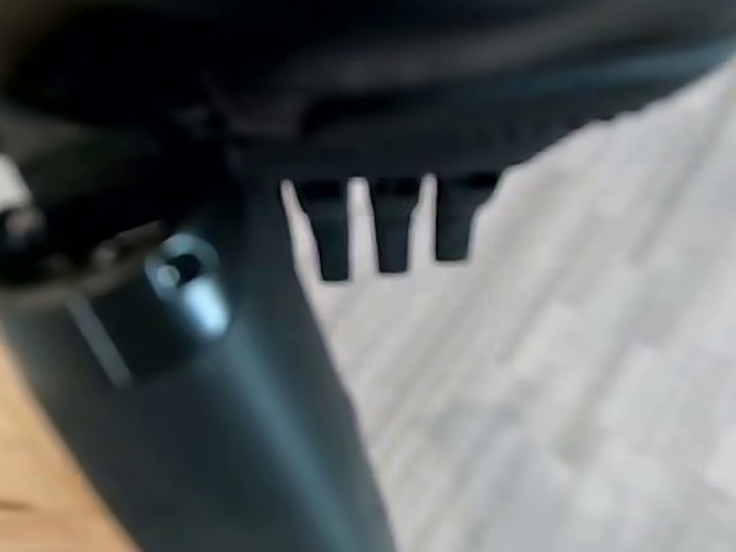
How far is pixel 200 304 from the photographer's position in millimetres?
54

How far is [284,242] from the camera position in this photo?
2.71 inches

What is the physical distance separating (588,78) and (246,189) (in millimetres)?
42

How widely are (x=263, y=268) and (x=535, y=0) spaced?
0.043m

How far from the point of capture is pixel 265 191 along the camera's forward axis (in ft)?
0.213

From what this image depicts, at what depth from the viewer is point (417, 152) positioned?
0.199 feet

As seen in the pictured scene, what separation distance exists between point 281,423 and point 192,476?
12 mm

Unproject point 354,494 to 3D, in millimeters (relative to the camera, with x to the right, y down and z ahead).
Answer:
(-2, 33, 76)

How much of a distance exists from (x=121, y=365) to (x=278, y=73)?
35mm

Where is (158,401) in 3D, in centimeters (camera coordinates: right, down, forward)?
(-2.3, 1.4, 5.5)

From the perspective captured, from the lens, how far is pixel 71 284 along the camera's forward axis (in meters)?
0.051

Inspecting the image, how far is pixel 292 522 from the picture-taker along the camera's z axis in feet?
0.223

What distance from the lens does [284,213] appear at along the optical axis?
0.071 m

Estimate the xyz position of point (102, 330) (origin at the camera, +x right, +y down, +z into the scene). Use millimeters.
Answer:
(-27, 5, 51)

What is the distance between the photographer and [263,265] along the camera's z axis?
0.063 metres

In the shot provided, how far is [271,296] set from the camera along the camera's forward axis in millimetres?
63

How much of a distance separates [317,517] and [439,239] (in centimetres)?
6.9
